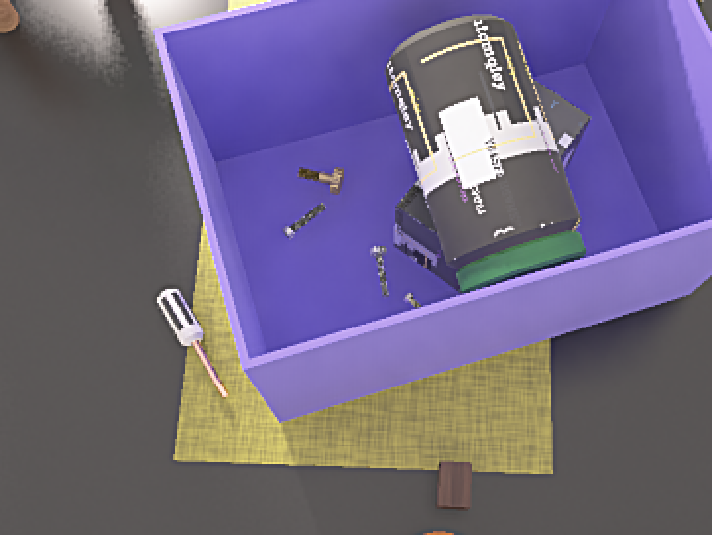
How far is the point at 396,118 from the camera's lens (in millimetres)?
662

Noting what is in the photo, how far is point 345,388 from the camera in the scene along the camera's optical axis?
55.4 cm

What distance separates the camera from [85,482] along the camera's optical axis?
0.588 metres

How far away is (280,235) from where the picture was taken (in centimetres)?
63.5

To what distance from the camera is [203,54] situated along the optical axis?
0.524m

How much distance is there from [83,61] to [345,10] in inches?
10.23

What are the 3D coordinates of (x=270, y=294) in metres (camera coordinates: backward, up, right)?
(-0.621, -0.018, -0.059)

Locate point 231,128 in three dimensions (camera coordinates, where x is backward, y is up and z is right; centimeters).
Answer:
(-61.4, 9.5, -8.6)

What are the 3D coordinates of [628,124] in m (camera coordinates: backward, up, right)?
(-0.626, 0.103, 0.196)

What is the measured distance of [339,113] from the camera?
0.637m

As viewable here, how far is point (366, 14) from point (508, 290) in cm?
19.9

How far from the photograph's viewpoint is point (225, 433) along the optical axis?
59.5cm

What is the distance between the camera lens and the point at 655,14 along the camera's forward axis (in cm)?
53.8

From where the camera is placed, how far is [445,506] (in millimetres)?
552
